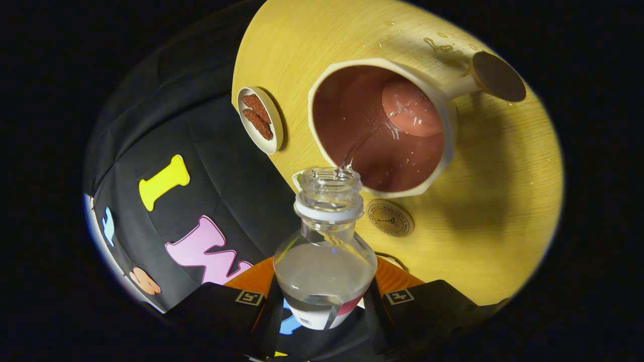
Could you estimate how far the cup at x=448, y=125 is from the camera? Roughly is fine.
From the viewpoint of this photo, the cup at x=448, y=125 is 0.05 metres away.
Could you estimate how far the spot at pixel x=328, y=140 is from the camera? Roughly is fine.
From the viewpoint of this photo, the spot at pixel x=328, y=140 is 0.11 metres away.
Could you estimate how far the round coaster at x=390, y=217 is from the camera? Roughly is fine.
From the viewpoint of this photo, the round coaster at x=390, y=217 is 0.26 metres away.
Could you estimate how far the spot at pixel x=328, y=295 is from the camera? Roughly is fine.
From the viewpoint of this photo, the spot at pixel x=328, y=295 is 0.07 metres away.
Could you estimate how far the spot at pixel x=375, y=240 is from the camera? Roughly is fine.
From the viewpoint of this photo, the spot at pixel x=375, y=240 is 0.35 metres away.
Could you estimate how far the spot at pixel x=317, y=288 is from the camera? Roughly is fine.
From the viewpoint of this photo, the spot at pixel x=317, y=288 is 0.08 metres away.
